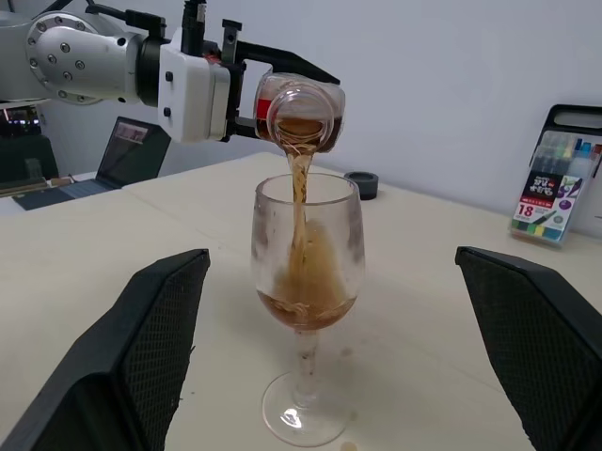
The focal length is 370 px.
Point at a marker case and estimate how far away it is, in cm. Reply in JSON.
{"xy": [551, 177], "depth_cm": 50.9}
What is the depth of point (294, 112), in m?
0.200
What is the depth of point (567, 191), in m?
0.494
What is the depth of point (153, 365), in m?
0.067
